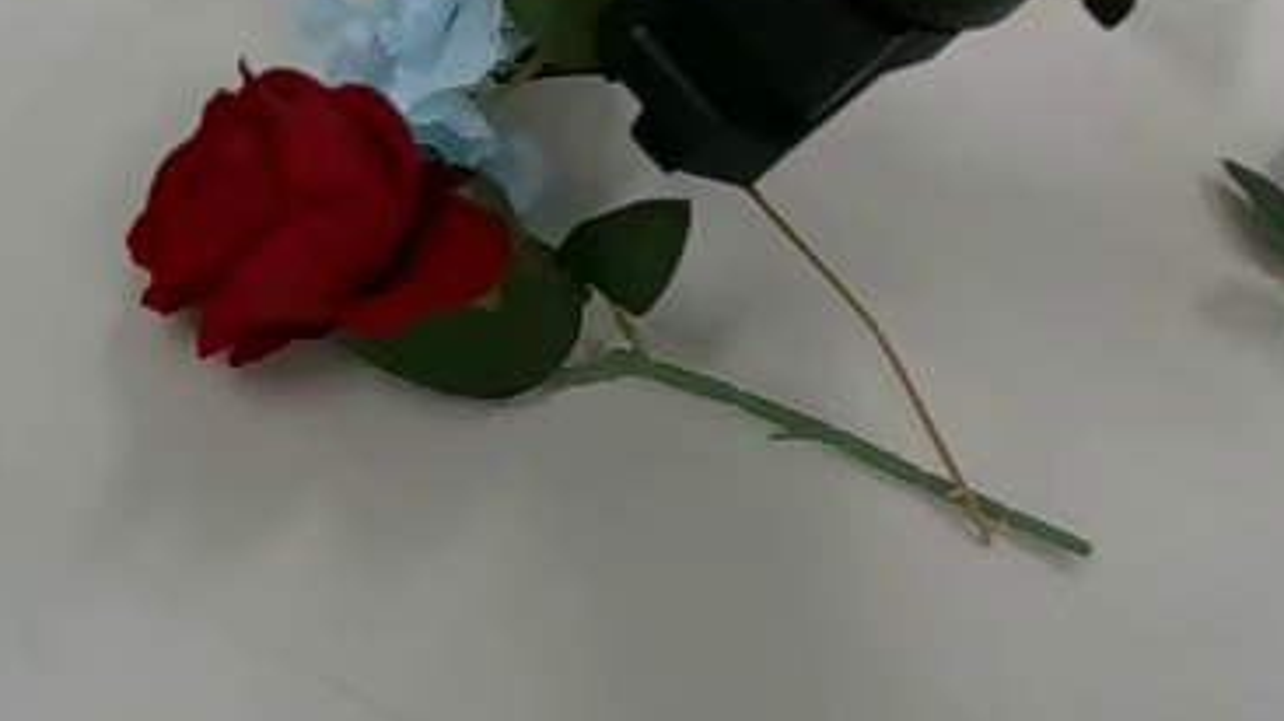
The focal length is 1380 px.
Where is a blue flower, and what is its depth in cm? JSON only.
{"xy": [435, 22], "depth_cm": 39.9}
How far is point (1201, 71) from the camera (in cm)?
67.7
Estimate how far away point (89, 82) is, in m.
0.417
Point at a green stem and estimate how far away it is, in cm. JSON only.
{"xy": [771, 418], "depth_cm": 44.6}
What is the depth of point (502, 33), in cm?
39.7
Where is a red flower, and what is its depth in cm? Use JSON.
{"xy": [278, 208], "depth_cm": 34.5}
